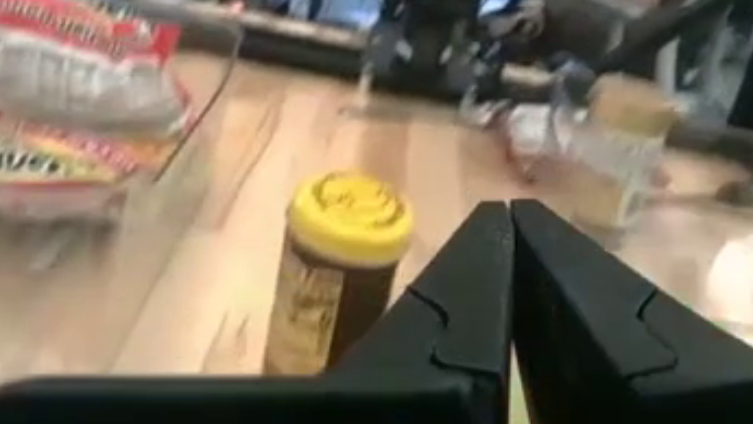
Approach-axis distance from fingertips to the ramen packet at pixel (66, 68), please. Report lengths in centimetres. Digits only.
28.0
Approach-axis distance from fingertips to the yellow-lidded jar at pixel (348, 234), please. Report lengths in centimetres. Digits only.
13.4
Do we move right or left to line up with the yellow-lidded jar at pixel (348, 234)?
left
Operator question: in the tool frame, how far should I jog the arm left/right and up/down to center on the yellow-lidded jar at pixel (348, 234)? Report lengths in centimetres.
left by 4.9, down by 7.7
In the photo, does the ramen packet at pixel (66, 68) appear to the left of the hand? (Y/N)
Y
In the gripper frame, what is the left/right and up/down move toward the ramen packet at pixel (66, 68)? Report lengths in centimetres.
left by 22.7, down by 5.6
